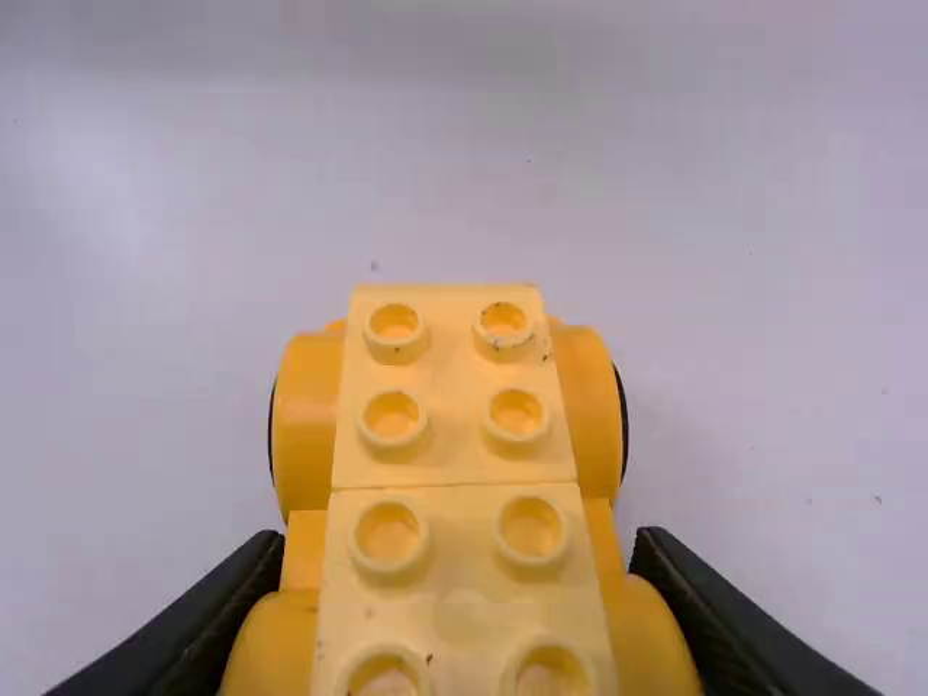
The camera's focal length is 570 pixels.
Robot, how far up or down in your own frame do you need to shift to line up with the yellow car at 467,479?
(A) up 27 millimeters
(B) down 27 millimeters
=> (A) up 27 millimeters
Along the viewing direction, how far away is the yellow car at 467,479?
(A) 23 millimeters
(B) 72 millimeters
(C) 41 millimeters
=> (B) 72 millimeters
